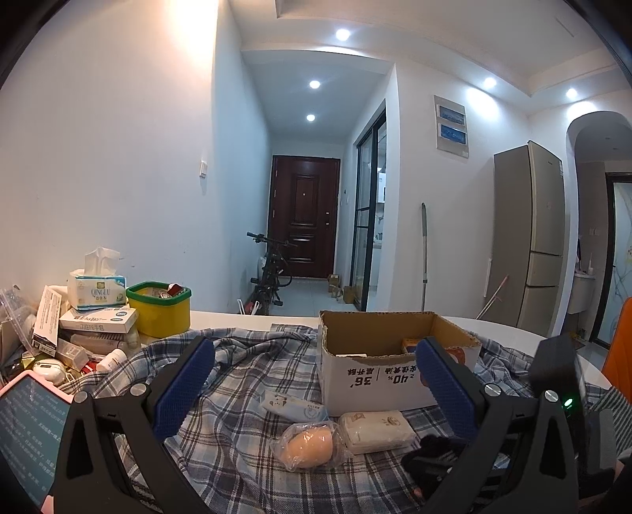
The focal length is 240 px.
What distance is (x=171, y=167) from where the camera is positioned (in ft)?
2.88

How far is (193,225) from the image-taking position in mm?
1206

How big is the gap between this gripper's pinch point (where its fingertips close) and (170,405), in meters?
0.09

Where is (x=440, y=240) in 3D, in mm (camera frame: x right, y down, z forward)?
(926, -192, 1627)

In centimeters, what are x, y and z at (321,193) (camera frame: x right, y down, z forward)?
(10.1, -127.8, 413.4)

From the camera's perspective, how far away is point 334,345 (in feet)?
1.23

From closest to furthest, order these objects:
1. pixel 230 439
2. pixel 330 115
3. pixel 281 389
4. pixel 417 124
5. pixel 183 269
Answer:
pixel 230 439, pixel 281 389, pixel 183 269, pixel 417 124, pixel 330 115

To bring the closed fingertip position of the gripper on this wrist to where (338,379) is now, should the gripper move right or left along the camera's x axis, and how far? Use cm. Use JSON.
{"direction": "right", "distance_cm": 2.6}

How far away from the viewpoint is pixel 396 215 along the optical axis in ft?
5.29

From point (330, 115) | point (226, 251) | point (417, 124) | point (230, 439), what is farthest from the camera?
point (330, 115)

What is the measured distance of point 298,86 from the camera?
205.3 cm

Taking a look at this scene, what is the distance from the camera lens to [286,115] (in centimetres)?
282.8

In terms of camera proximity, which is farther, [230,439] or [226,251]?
[226,251]

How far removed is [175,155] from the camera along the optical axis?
88.5cm

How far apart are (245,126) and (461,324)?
2318 millimetres

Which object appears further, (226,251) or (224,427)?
(226,251)

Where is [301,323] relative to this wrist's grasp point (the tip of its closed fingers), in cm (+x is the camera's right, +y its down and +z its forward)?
(-3.4, 10.1, 44.1)

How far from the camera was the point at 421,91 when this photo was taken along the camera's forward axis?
56.16 inches

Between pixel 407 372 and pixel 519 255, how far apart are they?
1786 millimetres

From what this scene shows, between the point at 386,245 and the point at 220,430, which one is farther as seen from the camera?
the point at 386,245

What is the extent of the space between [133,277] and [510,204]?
2351mm

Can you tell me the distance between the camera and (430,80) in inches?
55.27

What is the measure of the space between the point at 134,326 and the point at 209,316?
0.21m

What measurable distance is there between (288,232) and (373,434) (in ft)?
13.54

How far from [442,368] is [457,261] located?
1.90m

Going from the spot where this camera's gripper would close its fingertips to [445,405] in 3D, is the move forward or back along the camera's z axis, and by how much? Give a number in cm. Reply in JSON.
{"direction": "back", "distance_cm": 5.8}

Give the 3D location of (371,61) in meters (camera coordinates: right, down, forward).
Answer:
(0.456, -1.675, 1.414)
